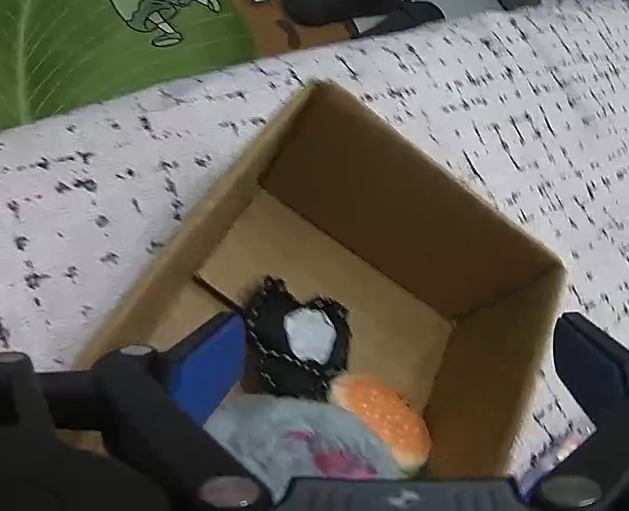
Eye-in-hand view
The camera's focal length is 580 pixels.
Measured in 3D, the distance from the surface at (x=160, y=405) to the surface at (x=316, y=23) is 1022mm.
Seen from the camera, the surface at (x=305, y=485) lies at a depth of 66mm.
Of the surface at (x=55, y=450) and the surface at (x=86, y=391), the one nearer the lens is the surface at (x=55, y=450).
